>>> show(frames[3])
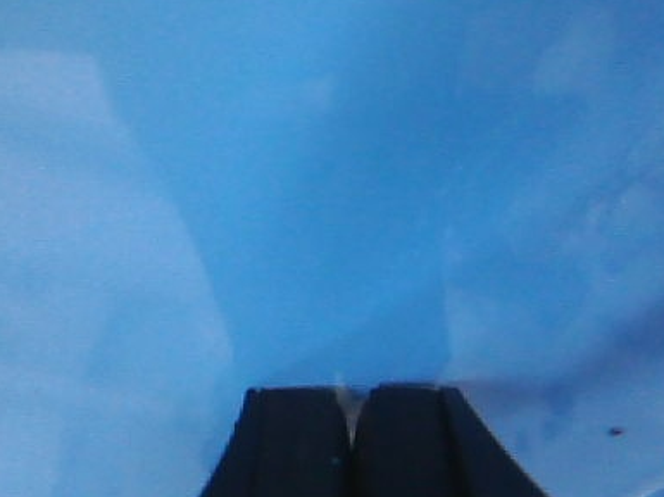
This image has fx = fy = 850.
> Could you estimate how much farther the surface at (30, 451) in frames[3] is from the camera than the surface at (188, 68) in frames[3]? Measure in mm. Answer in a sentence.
From the viewpoint, the surface at (30, 451) in frames[3] is farther than the surface at (188, 68) in frames[3] by approximately 21mm.
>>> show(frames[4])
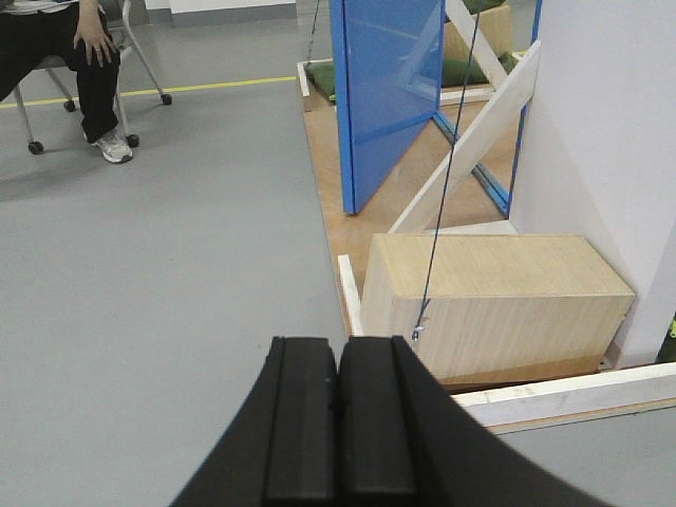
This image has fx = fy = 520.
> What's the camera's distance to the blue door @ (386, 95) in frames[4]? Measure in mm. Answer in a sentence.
Relative to the camera, the blue door @ (386, 95) in frames[4] sits at a depth of 1877mm.
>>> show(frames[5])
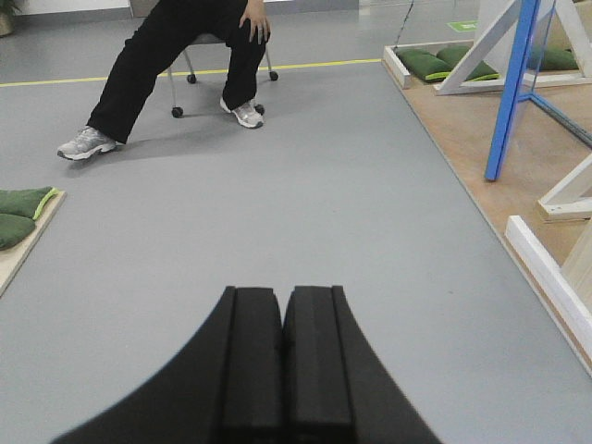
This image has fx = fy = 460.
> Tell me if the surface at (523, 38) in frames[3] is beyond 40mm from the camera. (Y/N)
Y.
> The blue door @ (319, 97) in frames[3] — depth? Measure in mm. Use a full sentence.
The distance from the camera to the blue door @ (319, 97) in frames[3] comes out to 97mm.
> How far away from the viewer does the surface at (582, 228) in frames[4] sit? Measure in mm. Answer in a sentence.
By my estimate, the surface at (582, 228) in frames[4] is 1240mm from the camera.
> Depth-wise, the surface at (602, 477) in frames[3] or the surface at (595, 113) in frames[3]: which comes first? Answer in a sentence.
The surface at (602, 477) in frames[3] and the surface at (595, 113) in frames[3] differ in depth, and the closer of them is the surface at (595, 113) in frames[3].
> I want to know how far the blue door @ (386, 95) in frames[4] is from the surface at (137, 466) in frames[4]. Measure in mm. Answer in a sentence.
A string stretched from the blue door @ (386, 95) in frames[4] to the surface at (137, 466) in frames[4] would measure 1385mm.
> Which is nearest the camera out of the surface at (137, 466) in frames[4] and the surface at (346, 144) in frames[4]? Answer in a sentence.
Of the two, the surface at (137, 466) in frames[4] and the surface at (346, 144) in frames[4], the one nearest the camera is the surface at (137, 466) in frames[4].
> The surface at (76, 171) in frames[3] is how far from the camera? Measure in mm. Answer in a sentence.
The estimated depth of the surface at (76, 171) in frames[3] from the camera is 99mm.
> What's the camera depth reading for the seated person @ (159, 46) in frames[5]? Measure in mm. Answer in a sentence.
The range from the camera to the seated person @ (159, 46) in frames[5] is 2015mm.
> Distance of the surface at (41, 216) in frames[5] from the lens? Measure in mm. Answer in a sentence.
Measured from the camera, the surface at (41, 216) in frames[5] is 1712mm away.
